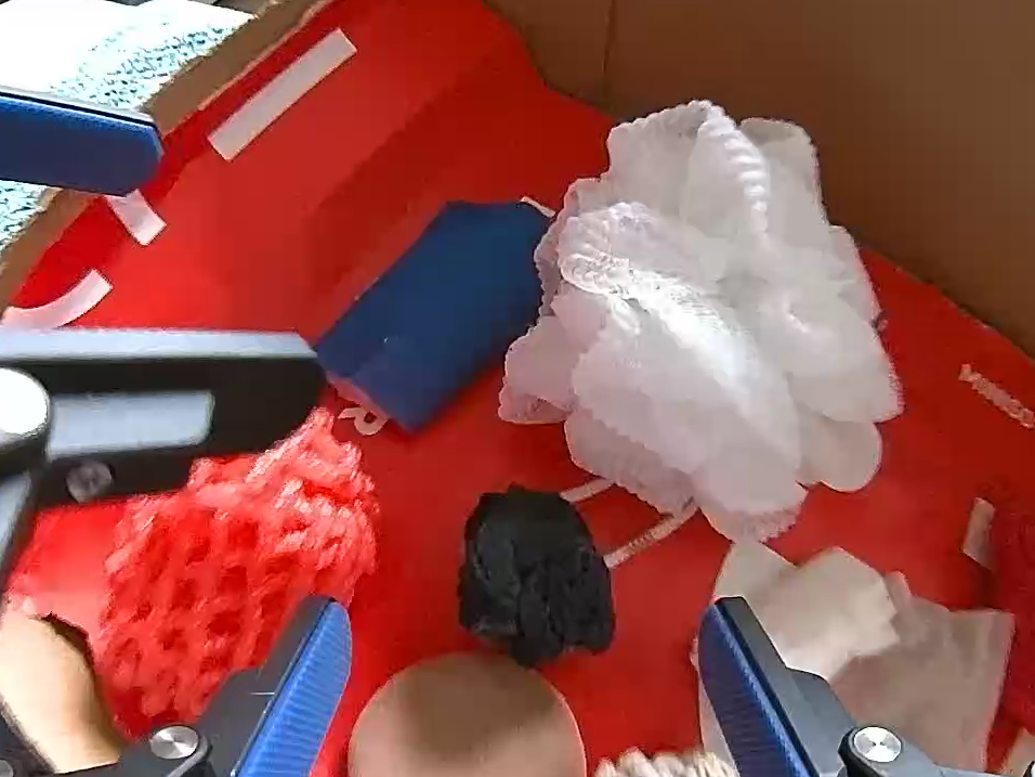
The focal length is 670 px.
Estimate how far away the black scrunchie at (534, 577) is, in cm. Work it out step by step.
Physical span ≈ 3.7 cm
Edge pixels: (536, 490), (536, 668)
Apparent span = 668 − 490 = 178 px
Distance = focal length × physical span / apparent span = 670 × 3.7 / 178 = 13.9 cm
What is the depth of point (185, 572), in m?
0.109
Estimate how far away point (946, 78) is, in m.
0.141
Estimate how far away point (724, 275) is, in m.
0.123
